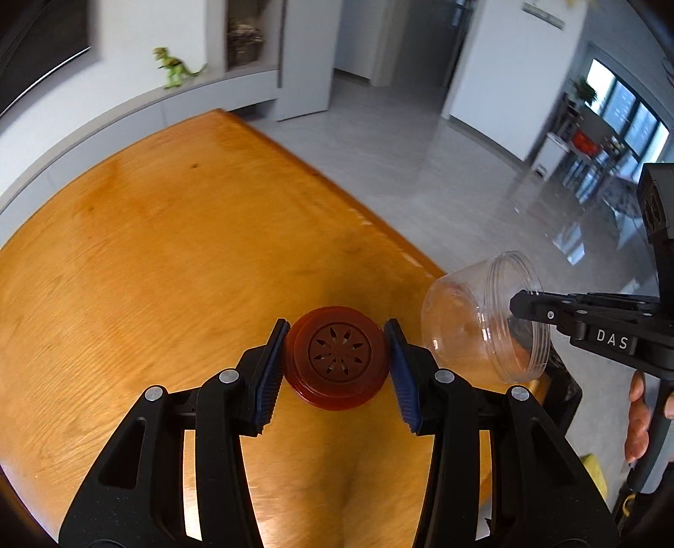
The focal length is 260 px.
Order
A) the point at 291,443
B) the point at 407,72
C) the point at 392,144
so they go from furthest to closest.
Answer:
the point at 407,72, the point at 392,144, the point at 291,443

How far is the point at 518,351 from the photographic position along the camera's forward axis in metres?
0.124

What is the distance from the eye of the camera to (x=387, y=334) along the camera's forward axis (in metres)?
0.108

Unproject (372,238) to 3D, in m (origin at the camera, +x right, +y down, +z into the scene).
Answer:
(0.036, -0.034, 0.275)

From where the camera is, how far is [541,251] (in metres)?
0.986

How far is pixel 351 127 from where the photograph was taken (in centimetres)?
137.4

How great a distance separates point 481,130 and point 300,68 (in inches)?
57.03

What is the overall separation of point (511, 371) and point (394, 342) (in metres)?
0.093

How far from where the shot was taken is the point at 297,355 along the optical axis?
9.3cm

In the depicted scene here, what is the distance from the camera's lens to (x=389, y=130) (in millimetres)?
1421

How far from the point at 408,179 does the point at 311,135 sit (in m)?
0.581

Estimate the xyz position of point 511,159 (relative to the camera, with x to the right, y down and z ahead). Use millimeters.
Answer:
(1362, -870, 1573)

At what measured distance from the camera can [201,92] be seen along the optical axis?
0.858 m

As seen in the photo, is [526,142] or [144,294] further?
[526,142]

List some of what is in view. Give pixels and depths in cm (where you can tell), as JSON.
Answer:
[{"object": "jar", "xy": [472, 325]}, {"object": "green toy dinosaur", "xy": [173, 70]}, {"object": "wooden table", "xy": [148, 261], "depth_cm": 22.0}, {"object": "round dark-red lid", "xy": [337, 358], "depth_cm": 9.4}]

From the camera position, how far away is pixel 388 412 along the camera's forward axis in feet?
0.576

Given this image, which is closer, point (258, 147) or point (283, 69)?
point (258, 147)

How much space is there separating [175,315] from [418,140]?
160.1 centimetres
